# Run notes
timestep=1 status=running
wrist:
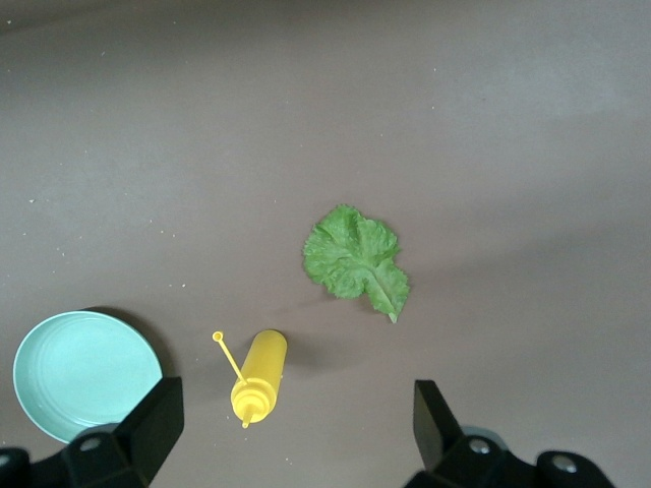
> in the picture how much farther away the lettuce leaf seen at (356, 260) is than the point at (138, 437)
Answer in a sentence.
Behind the point at (138, 437), at a greater camera distance, sits the lettuce leaf seen at (356, 260), by 39.9 centimeters.
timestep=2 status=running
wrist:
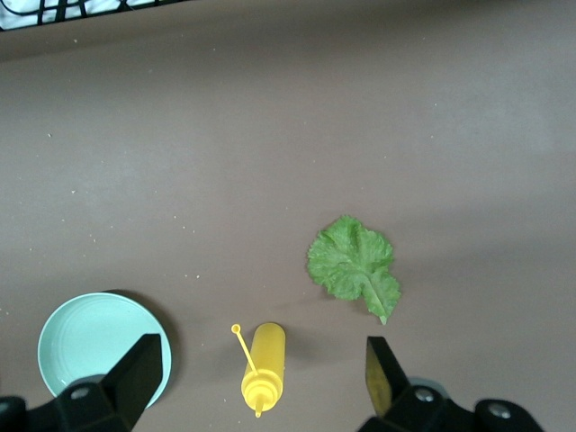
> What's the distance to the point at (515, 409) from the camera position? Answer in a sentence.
The image puts the point at (515, 409) at a depth of 9.5 centimeters.
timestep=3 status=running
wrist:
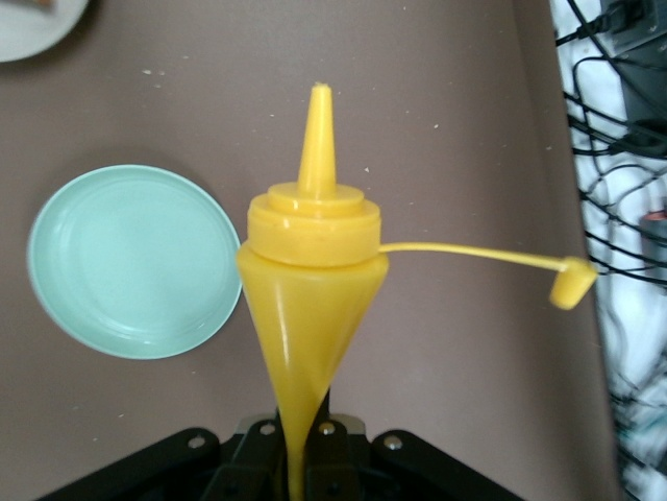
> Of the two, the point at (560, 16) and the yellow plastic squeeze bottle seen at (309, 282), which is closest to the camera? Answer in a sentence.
Looking at the point at (560, 16) and the yellow plastic squeeze bottle seen at (309, 282), what sits nearer the lens is the yellow plastic squeeze bottle seen at (309, 282).
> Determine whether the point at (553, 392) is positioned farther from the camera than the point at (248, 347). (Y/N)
Y.
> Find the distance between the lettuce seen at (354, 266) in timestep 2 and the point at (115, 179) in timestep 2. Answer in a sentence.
Measured point to point, the lettuce seen at (354, 266) in timestep 2 and the point at (115, 179) in timestep 2 are 37.4 centimeters apart.
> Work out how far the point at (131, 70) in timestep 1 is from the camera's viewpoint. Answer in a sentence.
The point at (131, 70) in timestep 1 sits 48.5 centimeters from the camera.
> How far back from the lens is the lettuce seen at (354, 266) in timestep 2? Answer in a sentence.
The lettuce seen at (354, 266) in timestep 2 appears at a camera distance of 50.8 centimeters.
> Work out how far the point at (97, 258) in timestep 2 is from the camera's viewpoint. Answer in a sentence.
The point at (97, 258) in timestep 2 sits 52.3 centimeters from the camera.
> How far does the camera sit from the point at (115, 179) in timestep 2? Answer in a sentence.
The camera sees the point at (115, 179) in timestep 2 at a depth of 51.2 centimeters.
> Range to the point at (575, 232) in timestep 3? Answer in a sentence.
In camera coordinates, the point at (575, 232) in timestep 3 has a depth of 49.3 centimeters.
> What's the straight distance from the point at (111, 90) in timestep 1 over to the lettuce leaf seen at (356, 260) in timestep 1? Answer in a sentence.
The vector from the point at (111, 90) in timestep 1 to the lettuce leaf seen at (356, 260) in timestep 1 has a length of 37.6 centimeters.
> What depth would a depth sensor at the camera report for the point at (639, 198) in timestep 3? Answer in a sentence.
From where the picture was taken, the point at (639, 198) in timestep 3 is about 49.1 centimeters away.
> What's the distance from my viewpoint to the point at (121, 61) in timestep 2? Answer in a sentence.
The camera is separated from the point at (121, 61) in timestep 2 by 49.6 centimeters.
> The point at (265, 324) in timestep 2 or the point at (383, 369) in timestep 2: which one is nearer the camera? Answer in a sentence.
Of the point at (265, 324) in timestep 2 and the point at (383, 369) in timestep 2, the shallower in depth is the point at (383, 369) in timestep 2.
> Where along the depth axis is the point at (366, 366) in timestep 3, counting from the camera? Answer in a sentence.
From where the picture was taken, the point at (366, 366) in timestep 3 is about 49.2 centimeters away.
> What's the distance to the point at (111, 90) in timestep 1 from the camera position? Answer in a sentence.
The camera is separated from the point at (111, 90) in timestep 1 by 48.9 centimeters.
